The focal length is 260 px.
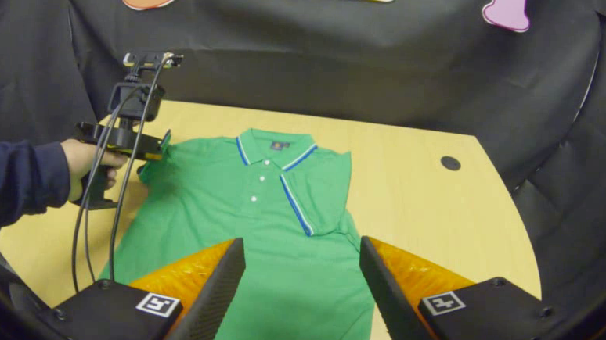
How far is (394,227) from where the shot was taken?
404 millimetres

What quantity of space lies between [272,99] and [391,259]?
24.11 inches

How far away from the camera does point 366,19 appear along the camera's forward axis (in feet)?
1.49

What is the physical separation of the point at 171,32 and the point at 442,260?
863 millimetres

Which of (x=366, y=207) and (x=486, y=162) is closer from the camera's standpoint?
(x=366, y=207)

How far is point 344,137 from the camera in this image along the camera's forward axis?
0.60 meters

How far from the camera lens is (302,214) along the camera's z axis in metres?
0.41

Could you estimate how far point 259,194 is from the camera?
1.470ft

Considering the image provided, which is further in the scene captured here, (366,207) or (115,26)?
(115,26)

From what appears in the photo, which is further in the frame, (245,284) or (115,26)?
(115,26)

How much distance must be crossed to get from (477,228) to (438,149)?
27.0 centimetres

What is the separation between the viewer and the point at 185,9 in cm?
48.0

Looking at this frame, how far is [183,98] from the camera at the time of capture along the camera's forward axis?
68.9 cm

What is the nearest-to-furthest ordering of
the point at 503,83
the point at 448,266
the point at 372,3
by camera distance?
the point at 448,266
the point at 372,3
the point at 503,83

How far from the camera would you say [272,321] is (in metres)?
0.27

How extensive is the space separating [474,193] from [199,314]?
560mm

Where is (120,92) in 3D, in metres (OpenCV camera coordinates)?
(-0.240, -0.105, 0.252)

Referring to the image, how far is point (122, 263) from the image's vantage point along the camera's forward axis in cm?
29.6

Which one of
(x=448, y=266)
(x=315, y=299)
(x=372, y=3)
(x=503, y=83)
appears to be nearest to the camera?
(x=315, y=299)

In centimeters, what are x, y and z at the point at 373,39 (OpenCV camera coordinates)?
(16.4, -33.2, 48.7)

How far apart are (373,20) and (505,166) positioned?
713 millimetres

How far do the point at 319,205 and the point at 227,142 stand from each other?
27.7 centimetres

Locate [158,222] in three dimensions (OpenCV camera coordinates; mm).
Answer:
(-242, 110, 371)
